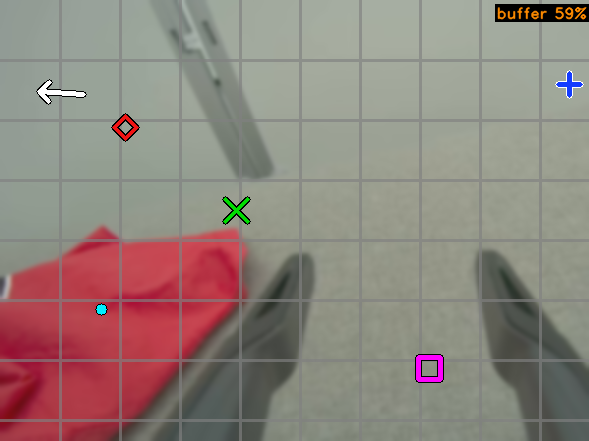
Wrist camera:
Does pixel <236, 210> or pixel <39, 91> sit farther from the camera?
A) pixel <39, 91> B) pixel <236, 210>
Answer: A)
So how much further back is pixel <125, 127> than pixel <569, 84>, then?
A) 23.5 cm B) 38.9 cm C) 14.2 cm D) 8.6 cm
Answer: C)
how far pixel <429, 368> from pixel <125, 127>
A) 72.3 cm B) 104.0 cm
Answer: A)
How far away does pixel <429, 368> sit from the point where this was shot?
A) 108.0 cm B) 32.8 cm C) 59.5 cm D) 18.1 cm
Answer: D)
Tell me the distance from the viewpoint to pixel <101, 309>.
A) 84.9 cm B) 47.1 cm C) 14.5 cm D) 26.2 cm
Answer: D)
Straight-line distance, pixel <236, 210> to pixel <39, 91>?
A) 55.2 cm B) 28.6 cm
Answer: A)
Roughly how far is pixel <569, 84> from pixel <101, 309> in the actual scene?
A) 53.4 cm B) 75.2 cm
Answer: B)
